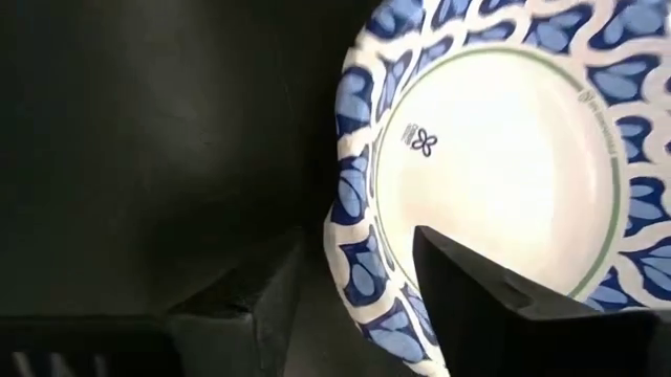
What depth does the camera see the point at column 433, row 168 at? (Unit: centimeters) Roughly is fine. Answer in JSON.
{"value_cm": 14}
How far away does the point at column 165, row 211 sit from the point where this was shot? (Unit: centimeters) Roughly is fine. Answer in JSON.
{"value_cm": 13}
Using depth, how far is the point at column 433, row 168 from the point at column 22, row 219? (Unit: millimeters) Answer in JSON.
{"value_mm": 158}
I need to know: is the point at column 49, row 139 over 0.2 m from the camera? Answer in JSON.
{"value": false}
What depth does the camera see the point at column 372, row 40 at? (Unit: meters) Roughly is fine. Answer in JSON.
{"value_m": 0.10}
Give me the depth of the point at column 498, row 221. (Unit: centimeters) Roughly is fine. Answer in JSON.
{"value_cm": 15}
